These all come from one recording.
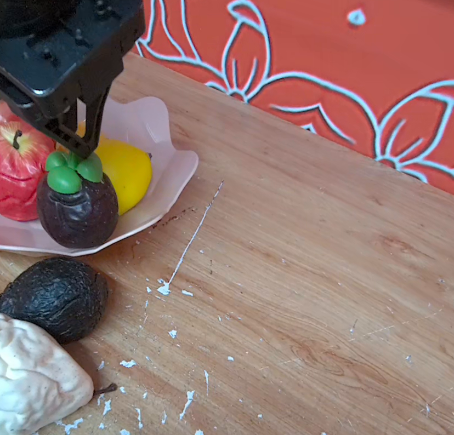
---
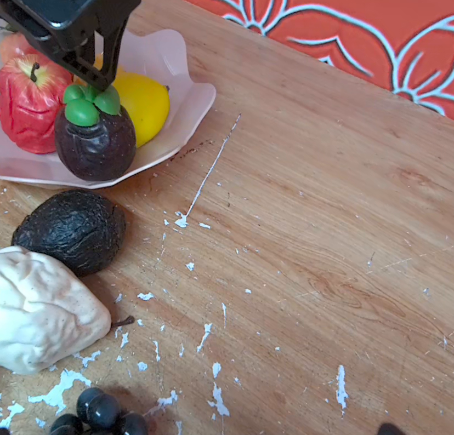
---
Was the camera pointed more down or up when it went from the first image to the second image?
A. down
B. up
A
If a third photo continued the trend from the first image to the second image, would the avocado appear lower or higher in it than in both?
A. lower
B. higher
B
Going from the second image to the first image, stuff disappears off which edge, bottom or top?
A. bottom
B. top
A
